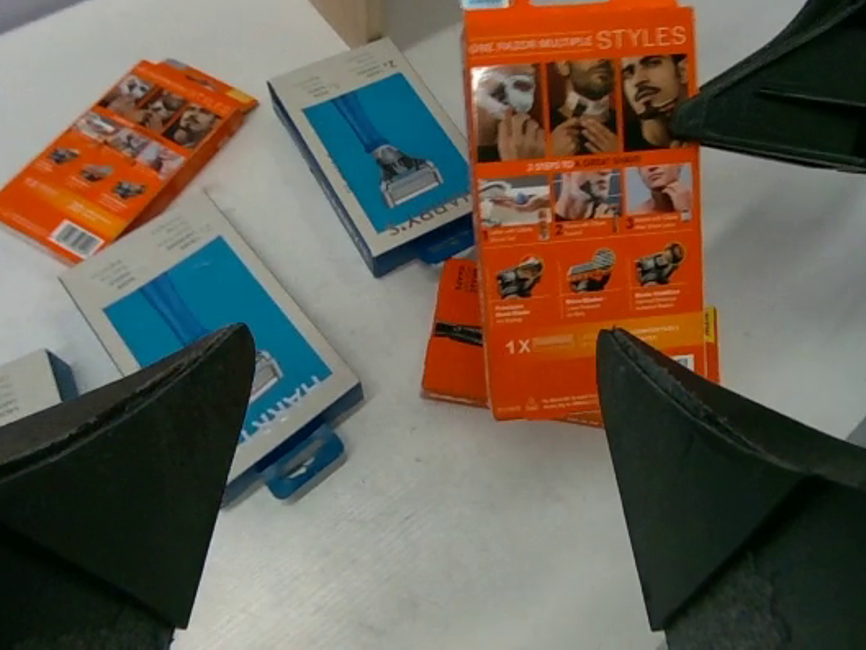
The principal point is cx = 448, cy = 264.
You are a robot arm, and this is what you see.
> Write the position of the orange pack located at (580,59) relative to the camera as x, y, z, in mm, using the axes x right, y down, z forward.
[56, -86, 271]
